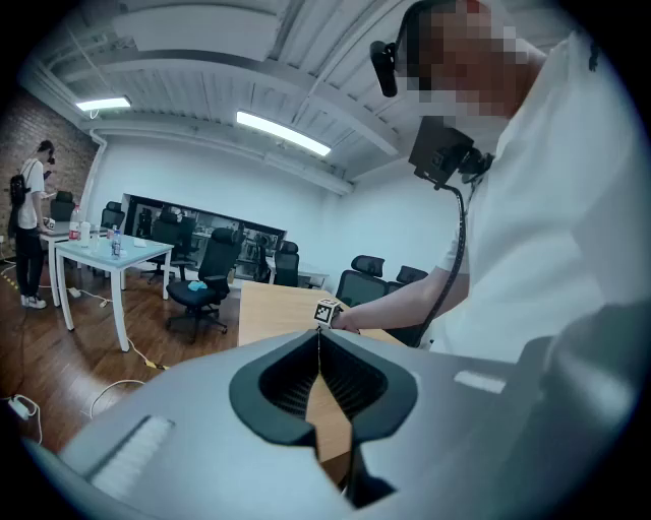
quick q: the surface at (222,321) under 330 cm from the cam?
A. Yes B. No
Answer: A
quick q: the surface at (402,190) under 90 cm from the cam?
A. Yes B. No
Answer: B
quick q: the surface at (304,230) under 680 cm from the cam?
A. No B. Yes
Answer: B
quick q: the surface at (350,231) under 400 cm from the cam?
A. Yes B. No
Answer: A
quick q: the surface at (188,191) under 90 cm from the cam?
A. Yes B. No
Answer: B
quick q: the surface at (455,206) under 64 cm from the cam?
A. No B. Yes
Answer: A
